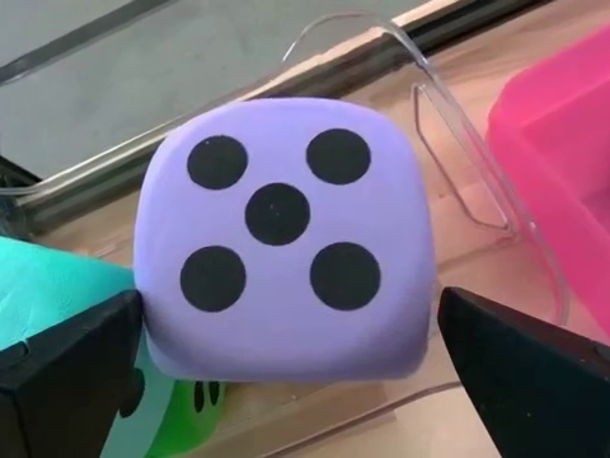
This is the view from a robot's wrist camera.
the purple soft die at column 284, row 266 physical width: 7 cm
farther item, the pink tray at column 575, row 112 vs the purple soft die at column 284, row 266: the pink tray
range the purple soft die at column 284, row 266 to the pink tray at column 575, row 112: 27 cm
